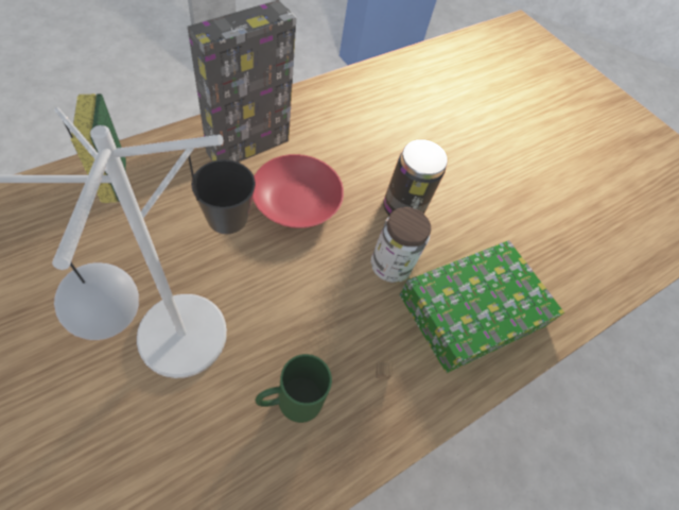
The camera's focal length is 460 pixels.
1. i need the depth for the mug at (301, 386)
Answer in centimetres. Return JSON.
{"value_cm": 73.9}
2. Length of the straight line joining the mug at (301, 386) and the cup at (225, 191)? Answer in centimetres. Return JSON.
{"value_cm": 32.7}
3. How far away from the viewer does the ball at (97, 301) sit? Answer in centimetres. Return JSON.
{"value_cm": 30.9}
